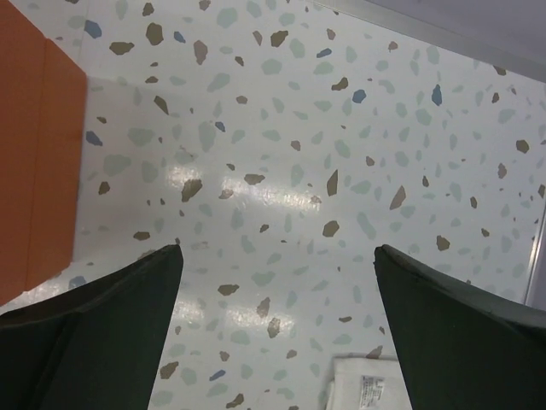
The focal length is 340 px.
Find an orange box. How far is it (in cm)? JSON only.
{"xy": [44, 87], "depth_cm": 20.7}
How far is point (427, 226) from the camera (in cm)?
36.0
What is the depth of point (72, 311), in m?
0.072
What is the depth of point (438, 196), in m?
0.360
